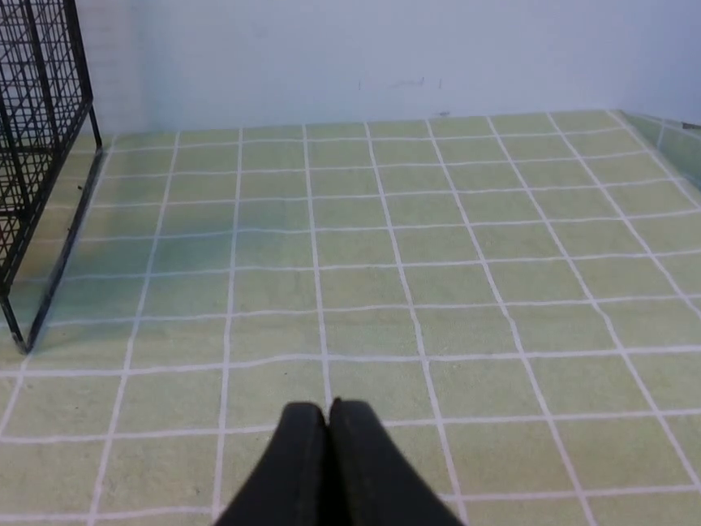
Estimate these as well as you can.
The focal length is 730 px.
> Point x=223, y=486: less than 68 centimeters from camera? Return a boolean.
True
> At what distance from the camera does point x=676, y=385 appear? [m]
0.361 meters.
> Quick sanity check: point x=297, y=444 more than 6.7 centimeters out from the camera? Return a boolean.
True
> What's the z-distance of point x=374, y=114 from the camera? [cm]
60.3 centimeters.
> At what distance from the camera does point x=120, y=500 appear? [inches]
11.8 inches.
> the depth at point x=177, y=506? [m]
0.299 meters.
